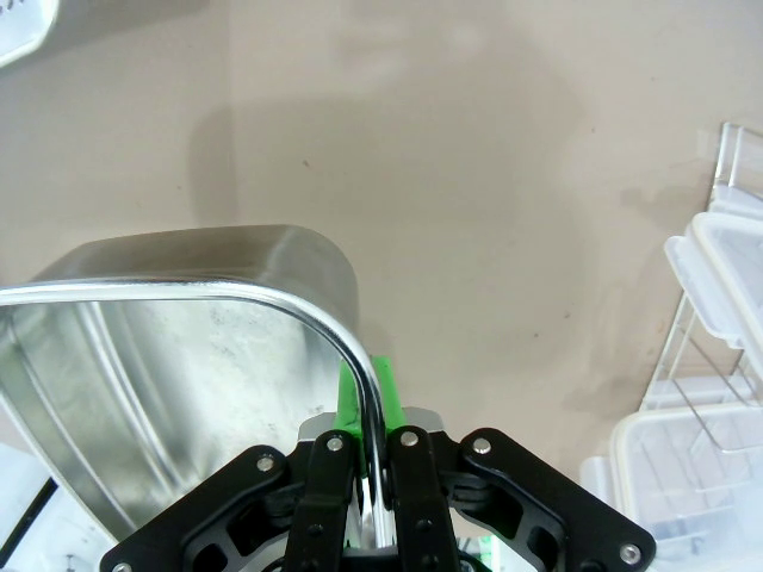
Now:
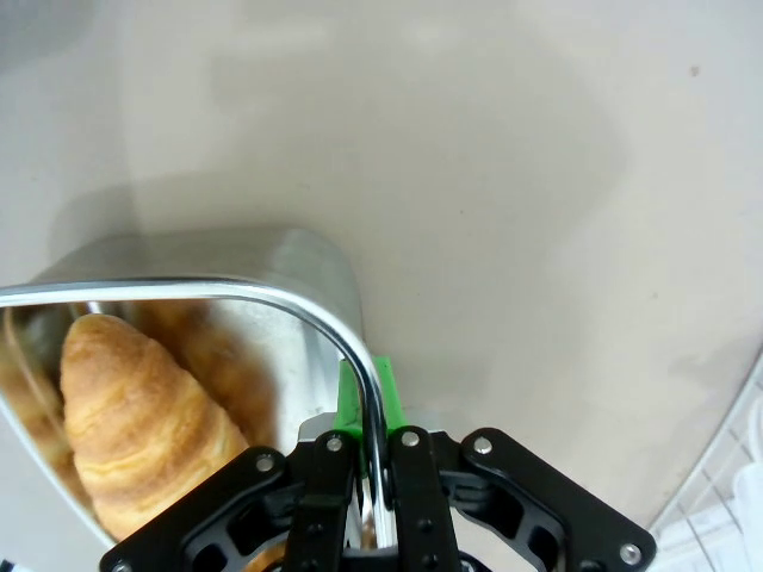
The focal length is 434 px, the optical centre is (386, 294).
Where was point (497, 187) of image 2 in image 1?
[479, 59]
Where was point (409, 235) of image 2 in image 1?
[432, 83]
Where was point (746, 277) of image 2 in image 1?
[668, 134]
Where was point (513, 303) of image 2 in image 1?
[494, 128]
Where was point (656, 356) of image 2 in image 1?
[604, 185]
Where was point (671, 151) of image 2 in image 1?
[586, 43]
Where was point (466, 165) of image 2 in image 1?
[462, 46]
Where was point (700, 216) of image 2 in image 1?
[615, 84]
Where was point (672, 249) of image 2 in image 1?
[599, 104]
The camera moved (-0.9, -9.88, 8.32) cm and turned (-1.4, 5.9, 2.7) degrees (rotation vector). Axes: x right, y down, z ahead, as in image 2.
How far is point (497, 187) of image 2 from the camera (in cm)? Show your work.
Same point in image 1: (479, 59)
Lens distortion: too large to triangulate
Estimated depth ~ 11.6 cm
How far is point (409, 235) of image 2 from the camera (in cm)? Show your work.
Same point in image 1: (432, 83)
Lens distortion: too large to triangulate
Estimated depth ~ 12.2 cm
